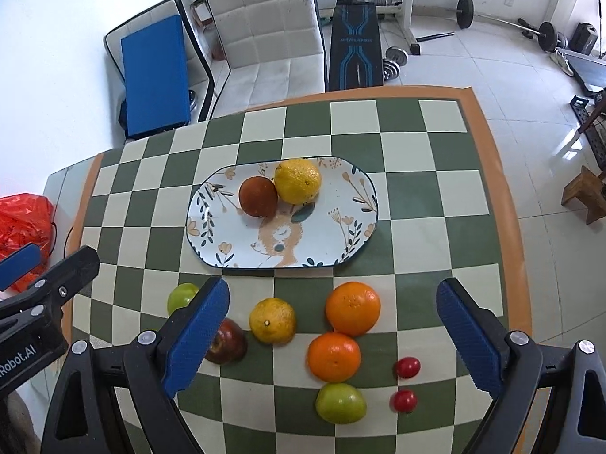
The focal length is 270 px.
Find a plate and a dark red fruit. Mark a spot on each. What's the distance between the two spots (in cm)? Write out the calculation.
Plate: at (360, 187), depth ≈ 37.1 cm
Dark red fruit: at (258, 196), depth ≈ 34.2 cm
Offset across the image ≈ 13.3 cm
Depth offset = 37.1 - 34.2 = 2.9 cm
Total distance = √(offset across the image² + depth offset²) = √(13.3² + 2.9²) = 13.6 cm
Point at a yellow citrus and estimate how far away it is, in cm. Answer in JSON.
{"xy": [298, 181], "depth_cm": 33.5}
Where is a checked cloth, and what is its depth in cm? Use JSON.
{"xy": [422, 214], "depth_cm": 36.8}
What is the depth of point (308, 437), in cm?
25.9
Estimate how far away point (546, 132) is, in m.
1.235
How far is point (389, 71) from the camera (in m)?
1.361
